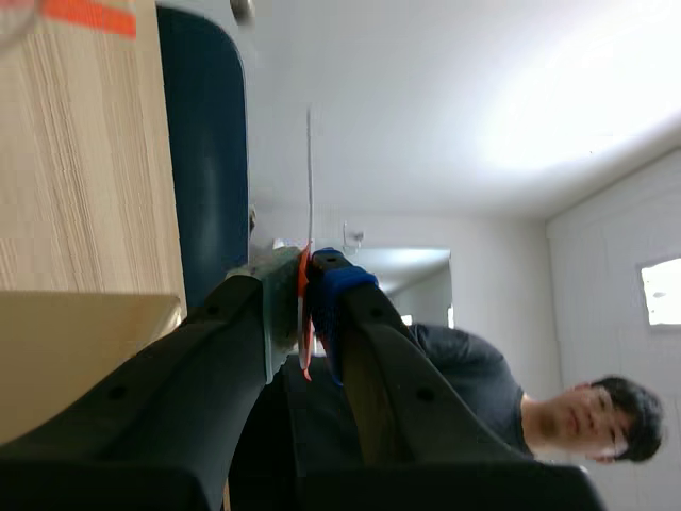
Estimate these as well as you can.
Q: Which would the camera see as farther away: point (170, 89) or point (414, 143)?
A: Point (414, 143) is the more distant one.
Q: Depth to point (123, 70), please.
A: The camera is 35.6cm from point (123, 70).
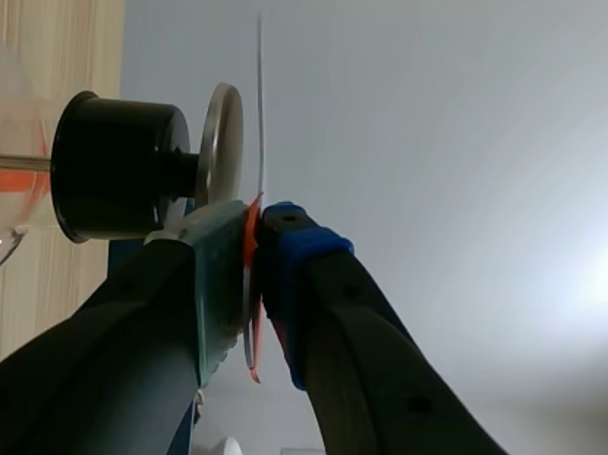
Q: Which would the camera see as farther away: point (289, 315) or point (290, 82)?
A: Point (290, 82) is the more distant one.
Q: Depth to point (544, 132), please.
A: The camera is 127.5cm from point (544, 132).
